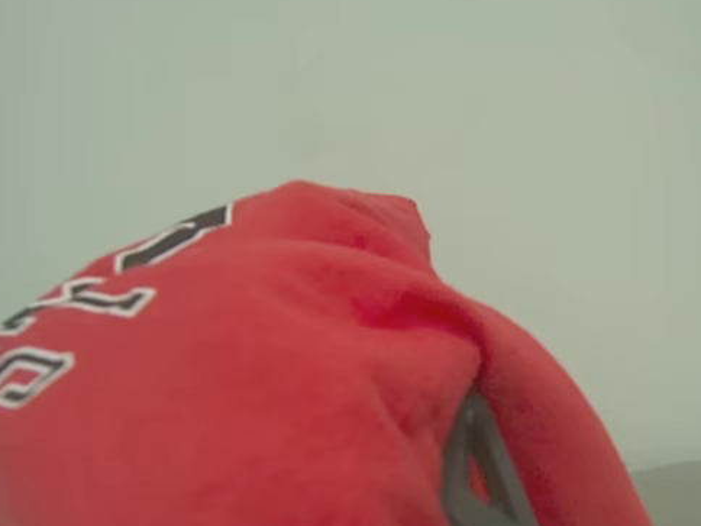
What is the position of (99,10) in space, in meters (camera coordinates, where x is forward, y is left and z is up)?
(0.590, 0.180, 0.181)

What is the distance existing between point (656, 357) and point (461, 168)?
214mm

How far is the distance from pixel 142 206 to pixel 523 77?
1.053 feet

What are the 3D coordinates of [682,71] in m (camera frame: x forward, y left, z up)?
(0.487, -0.228, 0.133)

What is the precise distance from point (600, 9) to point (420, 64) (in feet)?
0.423

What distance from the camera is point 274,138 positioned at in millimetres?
581

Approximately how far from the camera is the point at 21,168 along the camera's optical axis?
64.7cm

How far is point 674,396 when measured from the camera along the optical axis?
1.770ft

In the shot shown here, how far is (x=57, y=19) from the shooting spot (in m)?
0.601

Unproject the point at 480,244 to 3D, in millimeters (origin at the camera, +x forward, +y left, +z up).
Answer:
(557, -101, 16)

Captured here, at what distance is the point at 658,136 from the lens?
0.501m

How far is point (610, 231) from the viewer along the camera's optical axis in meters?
0.525

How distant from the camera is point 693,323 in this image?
1.713 feet

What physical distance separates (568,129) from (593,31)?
6.6 centimetres

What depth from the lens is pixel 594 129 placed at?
0.513 m

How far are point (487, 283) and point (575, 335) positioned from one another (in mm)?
83

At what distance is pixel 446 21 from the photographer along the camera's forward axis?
1.723 ft

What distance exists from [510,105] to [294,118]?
0.532ft
